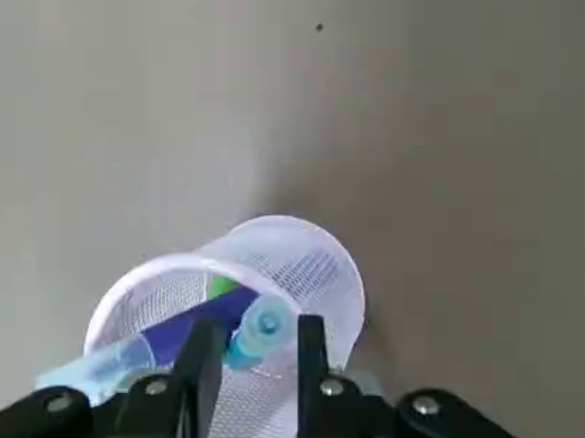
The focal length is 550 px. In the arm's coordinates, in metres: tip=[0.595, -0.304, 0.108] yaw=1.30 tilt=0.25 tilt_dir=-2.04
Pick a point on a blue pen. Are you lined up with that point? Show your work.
Blue pen: at (254, 327)
Going straight down, the gripper lands at: (276, 323)
Error right in the image ≈ -0.007 m
Error up in the image ≈ -0.002 m
Image right, in the arm's axes = (cos(yaw), sin(yaw)) = (cos(1.30), sin(1.30)) = (0.267, 0.964)
Image up, in the arm's axes = (-sin(yaw), cos(yaw)) = (-0.964, 0.267)
Move = error right × image right + error up × image up = -0.007 × (0.267, 0.964) + (-0.002) × (-0.964, 0.267) = (0.000, -0.007) m
Target = tip + move = (0.595, -0.304) + (0.000, -0.007) = (0.595, -0.311) m
Length of the move = √(0.000² + (-0.007)²) = 0.007 m
Lined up (within 0.02 m)? 0.007 < 0.02, so yes
